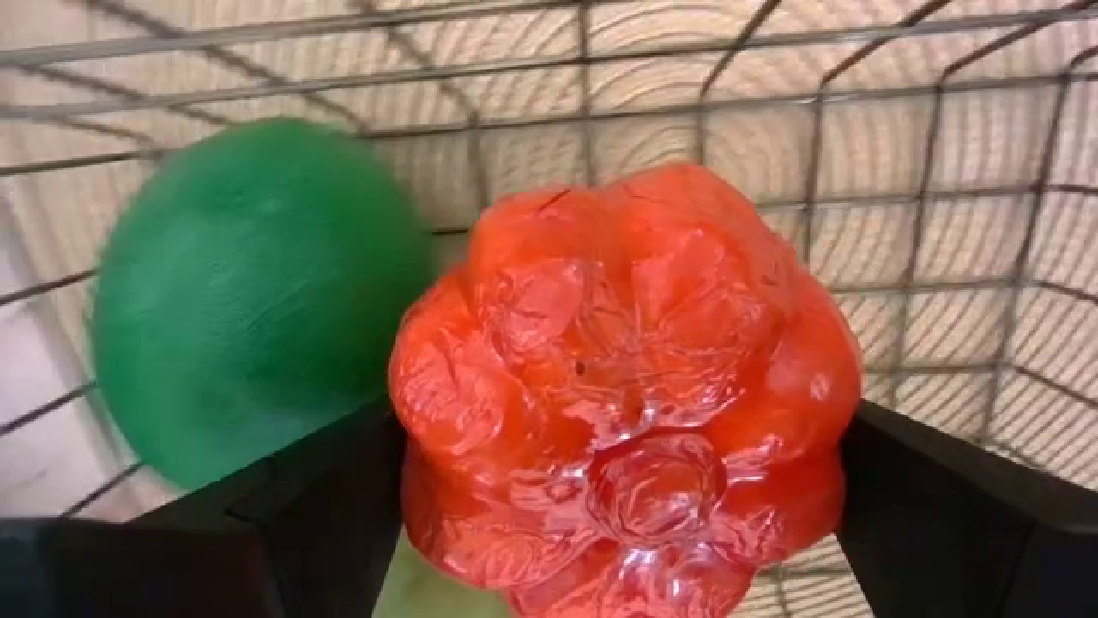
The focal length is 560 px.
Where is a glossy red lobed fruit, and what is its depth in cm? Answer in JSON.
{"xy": [627, 378], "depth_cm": 7.4}
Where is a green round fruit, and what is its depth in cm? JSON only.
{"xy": [249, 318], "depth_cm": 9.4}
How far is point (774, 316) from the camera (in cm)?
7.5
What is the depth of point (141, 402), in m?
0.093
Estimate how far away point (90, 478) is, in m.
0.187
